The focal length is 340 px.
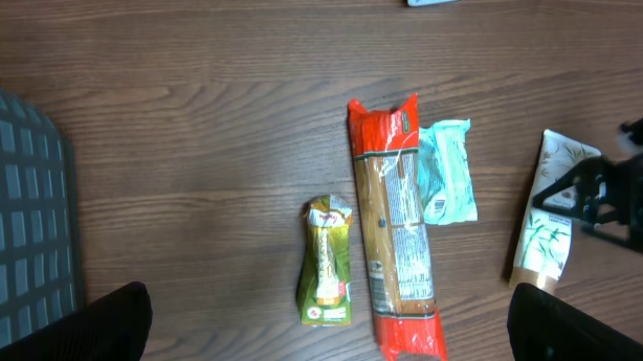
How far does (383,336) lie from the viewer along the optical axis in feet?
1.267

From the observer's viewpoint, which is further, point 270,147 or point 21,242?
point 270,147

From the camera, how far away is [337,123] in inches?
16.32

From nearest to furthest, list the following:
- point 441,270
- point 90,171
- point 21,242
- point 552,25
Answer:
point 21,242 < point 90,171 < point 441,270 < point 552,25

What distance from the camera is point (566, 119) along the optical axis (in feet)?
1.498

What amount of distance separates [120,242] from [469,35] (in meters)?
0.495

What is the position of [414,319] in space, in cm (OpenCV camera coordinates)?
(10.1, 15.2, 36.9)

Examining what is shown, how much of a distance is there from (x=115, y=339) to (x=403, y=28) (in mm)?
446

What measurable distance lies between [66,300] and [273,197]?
22.3cm

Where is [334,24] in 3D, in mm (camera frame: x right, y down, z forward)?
(16, -192, 418)

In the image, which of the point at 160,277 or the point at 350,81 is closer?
the point at 160,277

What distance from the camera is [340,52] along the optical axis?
41.8cm

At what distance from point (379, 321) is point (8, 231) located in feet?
1.151

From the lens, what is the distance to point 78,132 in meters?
0.375

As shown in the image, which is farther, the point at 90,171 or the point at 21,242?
the point at 90,171

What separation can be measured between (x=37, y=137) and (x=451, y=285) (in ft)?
1.524

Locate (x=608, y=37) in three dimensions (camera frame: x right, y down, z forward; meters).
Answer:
(0.403, -0.201, 0.470)

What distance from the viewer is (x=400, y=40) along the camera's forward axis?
1.408 ft

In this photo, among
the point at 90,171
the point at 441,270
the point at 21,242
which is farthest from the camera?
the point at 441,270

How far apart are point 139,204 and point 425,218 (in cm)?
32.9

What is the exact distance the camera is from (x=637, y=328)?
1.507 ft

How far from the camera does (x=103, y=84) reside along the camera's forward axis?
14.98 inches

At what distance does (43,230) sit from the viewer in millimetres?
289
